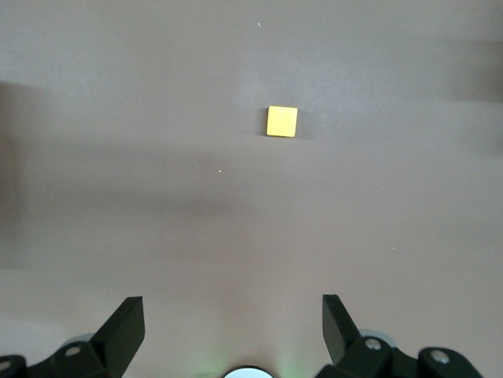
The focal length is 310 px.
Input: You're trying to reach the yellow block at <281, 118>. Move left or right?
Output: Right
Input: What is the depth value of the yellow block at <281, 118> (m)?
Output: 0.536m
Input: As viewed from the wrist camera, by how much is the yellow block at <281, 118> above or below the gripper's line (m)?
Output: 0.142m up
